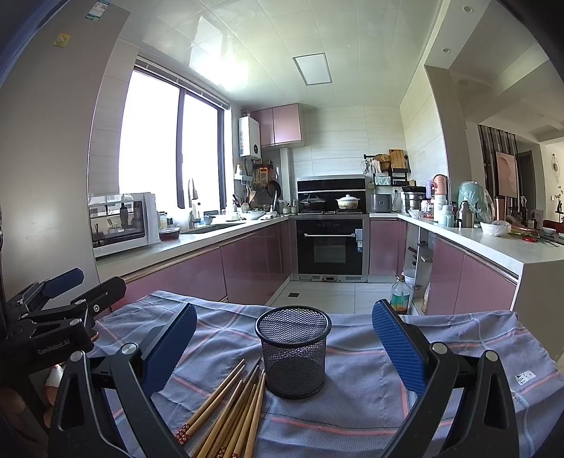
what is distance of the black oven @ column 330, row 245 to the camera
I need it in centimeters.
About 241.6 cm.
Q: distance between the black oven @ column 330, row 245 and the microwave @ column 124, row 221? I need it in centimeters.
Just about 206.8 cm.
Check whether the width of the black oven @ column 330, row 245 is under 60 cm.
no
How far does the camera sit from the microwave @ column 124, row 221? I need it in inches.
It's about 29.4 in away.
